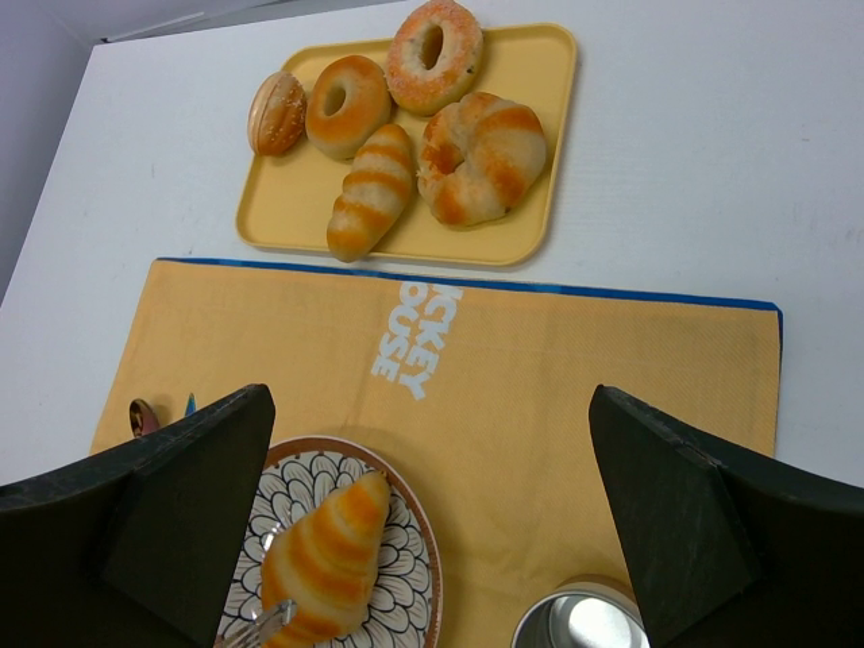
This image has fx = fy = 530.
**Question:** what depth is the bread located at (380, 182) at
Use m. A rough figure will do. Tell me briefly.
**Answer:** Around 0.43 m.

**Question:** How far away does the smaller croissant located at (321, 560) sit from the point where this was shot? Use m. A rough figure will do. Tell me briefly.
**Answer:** Approximately 0.35 m.

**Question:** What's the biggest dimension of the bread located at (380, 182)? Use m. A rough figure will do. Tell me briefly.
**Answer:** around 0.12 m

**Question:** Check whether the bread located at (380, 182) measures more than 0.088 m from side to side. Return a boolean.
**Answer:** false

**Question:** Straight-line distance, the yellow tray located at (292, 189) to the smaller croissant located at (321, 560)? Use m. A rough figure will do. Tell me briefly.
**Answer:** Close to 0.34 m.

